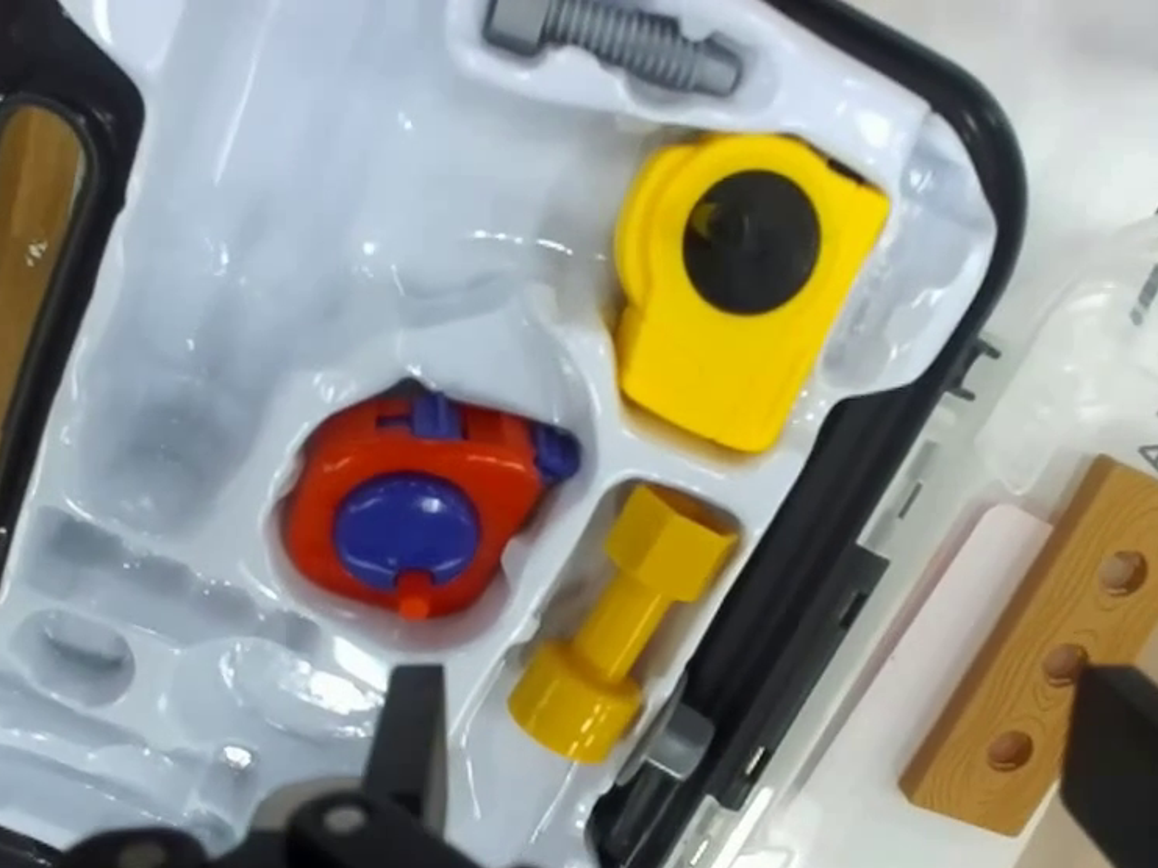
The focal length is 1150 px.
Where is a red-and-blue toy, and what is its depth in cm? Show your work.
Pixel: (427, 474)
Edges: (303, 465), (514, 533)
Size in pixels = sqrt((514 - 303)**2 + (533 - 465)**2) = 222 px
Physical size ~ 5.1 cm
Depth = focal length * physical size / size in pixels = 1150 * 5.1 / 222 = 26.4 cm
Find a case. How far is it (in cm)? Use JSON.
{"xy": [80, 667], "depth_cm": 28.8}
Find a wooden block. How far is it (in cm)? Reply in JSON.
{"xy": [1135, 526], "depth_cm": 30.6}
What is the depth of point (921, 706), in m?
0.331
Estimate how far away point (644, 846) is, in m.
0.299
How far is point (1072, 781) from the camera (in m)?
0.160
